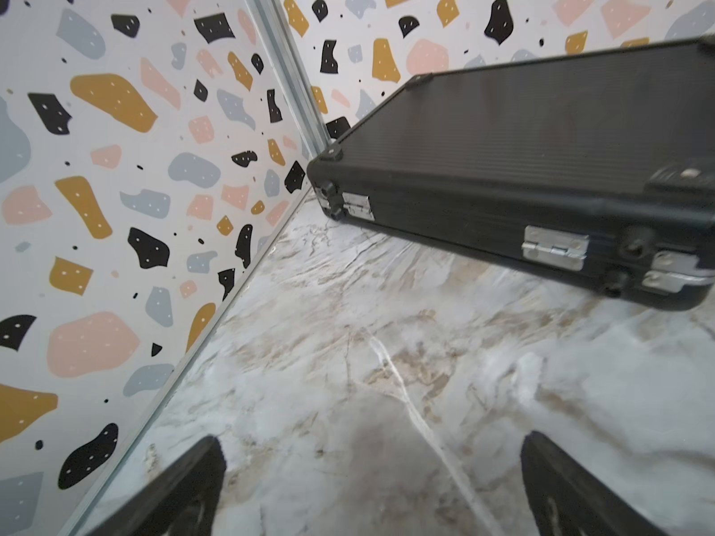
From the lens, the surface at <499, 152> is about 0.21 metres away.
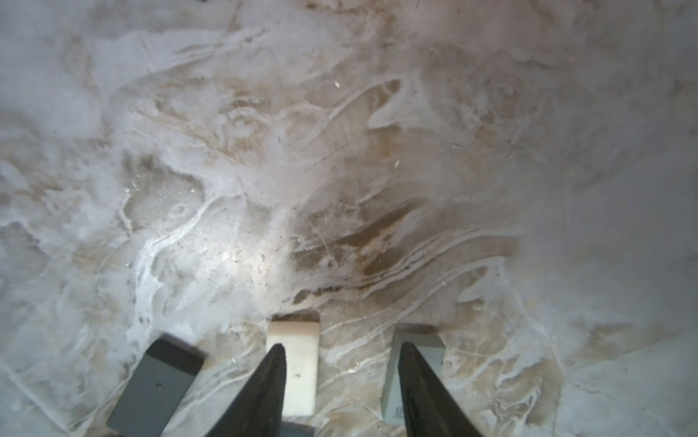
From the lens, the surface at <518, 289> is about 0.13 metres away.
